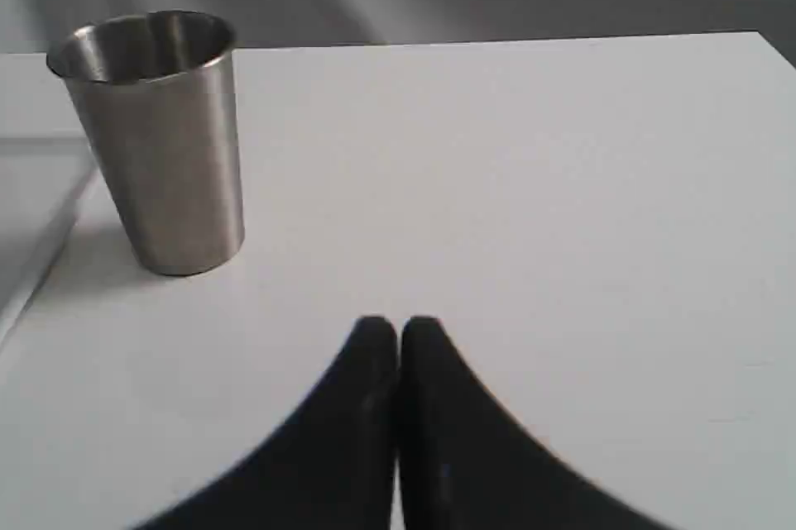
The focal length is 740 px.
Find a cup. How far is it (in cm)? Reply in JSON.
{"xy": [142, 65], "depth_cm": 38.7}
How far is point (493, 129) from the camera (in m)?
0.540
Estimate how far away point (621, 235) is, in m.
0.434
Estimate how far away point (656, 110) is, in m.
0.565
